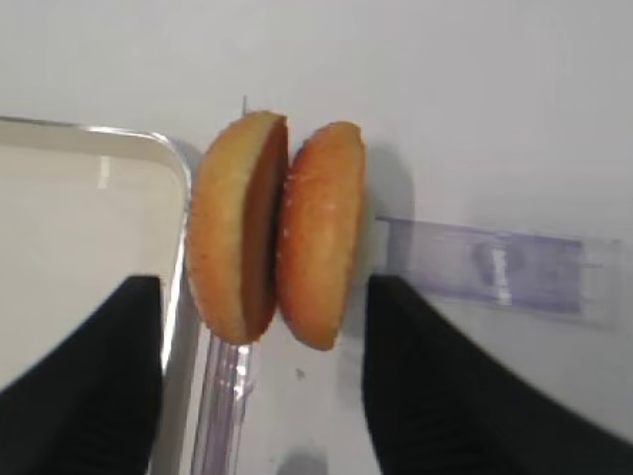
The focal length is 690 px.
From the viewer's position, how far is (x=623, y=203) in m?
0.333

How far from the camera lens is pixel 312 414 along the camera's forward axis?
0.334 meters

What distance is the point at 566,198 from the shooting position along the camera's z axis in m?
0.335

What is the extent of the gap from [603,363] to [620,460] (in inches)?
10.93

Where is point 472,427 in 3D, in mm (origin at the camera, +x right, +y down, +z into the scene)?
(16, 19, 76)

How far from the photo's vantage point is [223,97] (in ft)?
1.156

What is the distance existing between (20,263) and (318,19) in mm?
198

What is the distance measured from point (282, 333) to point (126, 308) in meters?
0.239

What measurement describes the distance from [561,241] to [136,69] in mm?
227

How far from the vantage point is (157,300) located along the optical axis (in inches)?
4.37

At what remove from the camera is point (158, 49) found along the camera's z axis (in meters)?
0.357

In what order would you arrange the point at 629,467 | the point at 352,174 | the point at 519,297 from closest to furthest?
the point at 629,467 < the point at 352,174 < the point at 519,297

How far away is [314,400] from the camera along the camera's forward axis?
335mm

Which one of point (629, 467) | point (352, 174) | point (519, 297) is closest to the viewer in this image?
point (629, 467)

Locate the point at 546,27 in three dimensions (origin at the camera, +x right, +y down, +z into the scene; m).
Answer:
(0.112, -0.103, 0.343)

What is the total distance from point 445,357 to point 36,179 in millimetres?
310

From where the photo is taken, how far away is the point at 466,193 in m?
0.338

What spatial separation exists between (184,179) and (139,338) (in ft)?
0.781

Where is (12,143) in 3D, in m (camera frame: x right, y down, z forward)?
(-0.159, -0.049, 0.352)

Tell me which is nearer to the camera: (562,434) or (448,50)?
(562,434)

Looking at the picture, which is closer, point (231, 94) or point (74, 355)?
point (74, 355)

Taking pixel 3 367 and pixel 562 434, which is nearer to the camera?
pixel 562 434

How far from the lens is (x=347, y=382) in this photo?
33.4 centimetres
